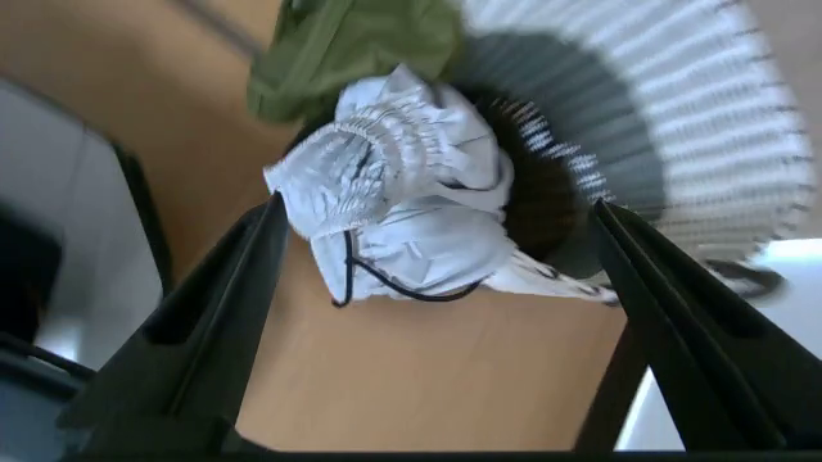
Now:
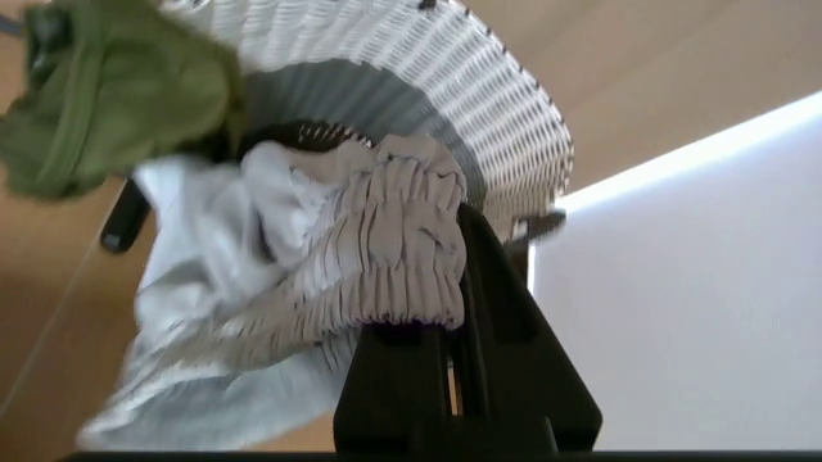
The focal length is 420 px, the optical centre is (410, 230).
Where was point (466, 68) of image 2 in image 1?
[693, 70]
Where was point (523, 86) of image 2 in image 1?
[765, 106]
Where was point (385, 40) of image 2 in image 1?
[608, 21]
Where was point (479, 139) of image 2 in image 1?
[678, 152]
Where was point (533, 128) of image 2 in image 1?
[756, 158]
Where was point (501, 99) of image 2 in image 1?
[728, 114]
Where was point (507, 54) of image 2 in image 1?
[756, 64]
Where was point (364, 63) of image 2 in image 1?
[570, 43]
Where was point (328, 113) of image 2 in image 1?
[513, 86]
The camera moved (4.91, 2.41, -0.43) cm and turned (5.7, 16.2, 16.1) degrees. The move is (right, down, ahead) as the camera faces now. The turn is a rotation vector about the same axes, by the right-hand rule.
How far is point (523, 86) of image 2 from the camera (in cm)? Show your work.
In image 1: (765, 106)
Lens distortion: small
With the camera's turn undone = (765, 106) rotated by (-5.7, -16.2, -16.1) degrees = (560, 104)
Disparity in x = 560 − 523 = 37 px
Pixels from centre = 560 − 410 = 150 px
Depth = (focal length × move right − pixels from centre × move ahead) / disparity = (420 × 4.91 − 150 × (-0.43)) / 37 = (2062.2 − (-64.5)) / 37 = 2126.7 / 37 = 57.5 cm
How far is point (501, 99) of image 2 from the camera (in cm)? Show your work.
In image 1: (728, 114)
Lens distortion: small
With the camera's turn undone = (728, 114) rotated by (-5.7, -16.2, -16.1) degrees = (536, 115)
Disparity in x = 536 − 501 = 35 px
Pixels from centre = 536 − 410 = 126 px
Depth = (focal length × move right − pixels from centre × move ahead) / disparity = (420 × 4.91 − 126 × (-0.43)) / 35 = (2062.2 − (-54.18)) / 35 = 2116.38 / 35 = 60.5 cm
